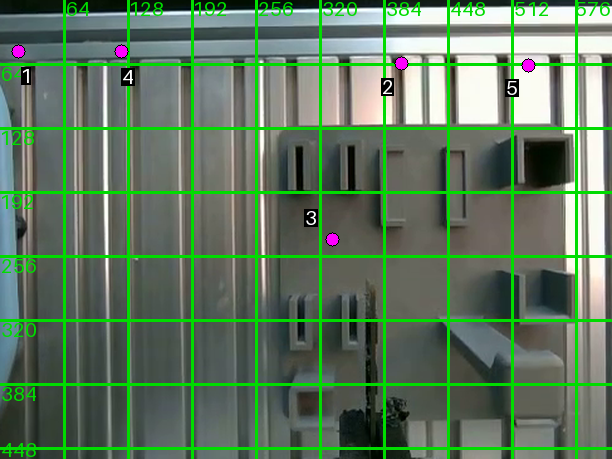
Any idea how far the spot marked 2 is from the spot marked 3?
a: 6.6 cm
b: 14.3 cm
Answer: b
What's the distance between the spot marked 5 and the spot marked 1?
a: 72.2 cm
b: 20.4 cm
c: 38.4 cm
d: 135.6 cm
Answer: c
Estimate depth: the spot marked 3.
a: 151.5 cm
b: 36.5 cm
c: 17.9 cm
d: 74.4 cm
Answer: b
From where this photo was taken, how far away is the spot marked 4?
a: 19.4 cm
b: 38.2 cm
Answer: b
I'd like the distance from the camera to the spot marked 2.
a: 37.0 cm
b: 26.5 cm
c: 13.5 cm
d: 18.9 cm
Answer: a
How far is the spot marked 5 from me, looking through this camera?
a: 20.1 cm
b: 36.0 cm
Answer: b
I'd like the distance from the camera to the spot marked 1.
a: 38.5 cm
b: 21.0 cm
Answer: a
